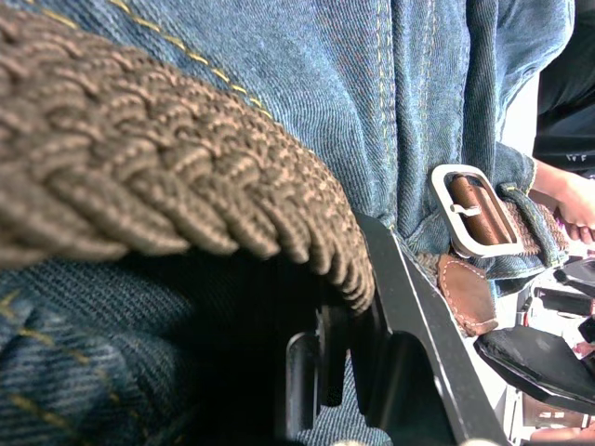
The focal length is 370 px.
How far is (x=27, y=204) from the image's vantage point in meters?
0.039

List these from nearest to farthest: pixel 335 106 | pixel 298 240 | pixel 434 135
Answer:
1. pixel 298 240
2. pixel 335 106
3. pixel 434 135

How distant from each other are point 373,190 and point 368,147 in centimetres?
1.2

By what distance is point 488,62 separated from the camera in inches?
5.97

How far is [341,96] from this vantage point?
0.093 meters

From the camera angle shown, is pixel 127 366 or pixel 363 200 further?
pixel 363 200

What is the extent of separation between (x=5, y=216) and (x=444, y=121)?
5.22 inches

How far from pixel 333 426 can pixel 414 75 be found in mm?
104

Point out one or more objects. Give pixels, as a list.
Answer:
- belt [185, 185]

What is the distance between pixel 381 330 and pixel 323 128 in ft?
0.166

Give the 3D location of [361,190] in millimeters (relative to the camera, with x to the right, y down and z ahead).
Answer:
(16, -8, 95)

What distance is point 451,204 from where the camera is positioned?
0.119 m

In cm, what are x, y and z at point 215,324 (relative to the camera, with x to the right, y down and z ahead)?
(-1.6, 2.0, 7.1)

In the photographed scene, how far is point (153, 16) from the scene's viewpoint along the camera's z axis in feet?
0.208

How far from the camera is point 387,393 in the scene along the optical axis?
59mm

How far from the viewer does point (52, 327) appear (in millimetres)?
57

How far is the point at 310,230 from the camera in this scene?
2.12 inches

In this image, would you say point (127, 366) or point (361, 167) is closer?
point (127, 366)
